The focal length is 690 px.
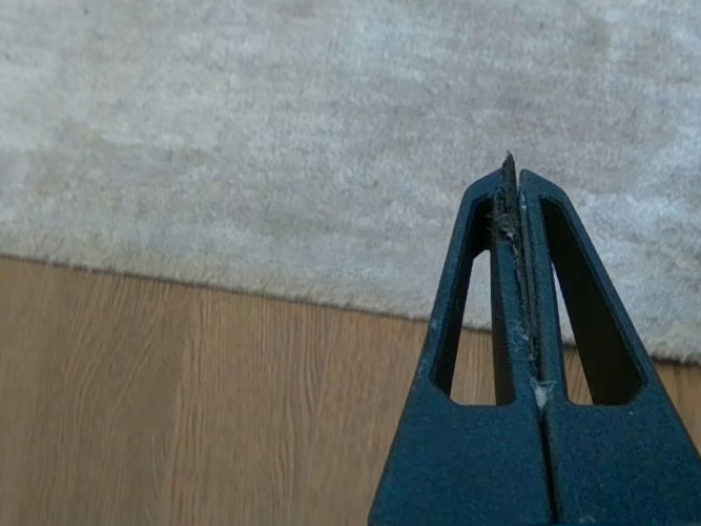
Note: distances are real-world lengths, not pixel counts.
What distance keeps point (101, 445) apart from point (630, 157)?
1.793 ft

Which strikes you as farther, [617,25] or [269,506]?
[269,506]

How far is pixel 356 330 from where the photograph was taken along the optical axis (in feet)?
2.057

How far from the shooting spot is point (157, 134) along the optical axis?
65.6 centimetres

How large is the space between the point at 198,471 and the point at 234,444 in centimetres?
4.2

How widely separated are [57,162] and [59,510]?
1.053ft

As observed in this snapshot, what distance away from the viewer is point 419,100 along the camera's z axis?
608 millimetres

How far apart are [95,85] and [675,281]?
55.1 cm

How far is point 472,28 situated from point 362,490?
42.7 cm

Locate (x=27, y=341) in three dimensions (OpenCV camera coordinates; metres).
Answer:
(-0.295, 0.072, 0.691)

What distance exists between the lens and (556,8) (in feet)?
1.920

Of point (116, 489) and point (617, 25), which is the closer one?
point (617, 25)

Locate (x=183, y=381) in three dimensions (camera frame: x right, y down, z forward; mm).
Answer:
(-148, 108, 660)

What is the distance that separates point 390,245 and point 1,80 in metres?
0.399

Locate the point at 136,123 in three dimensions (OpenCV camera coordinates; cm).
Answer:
(-19.3, -12.9, 66.1)

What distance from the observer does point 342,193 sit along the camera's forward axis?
62.1 centimetres

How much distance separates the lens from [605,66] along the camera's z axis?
0.576 m

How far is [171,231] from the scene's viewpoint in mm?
653

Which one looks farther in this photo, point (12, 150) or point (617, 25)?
point (12, 150)

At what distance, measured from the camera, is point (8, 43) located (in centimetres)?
68.5

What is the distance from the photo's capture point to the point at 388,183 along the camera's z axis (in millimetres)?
613
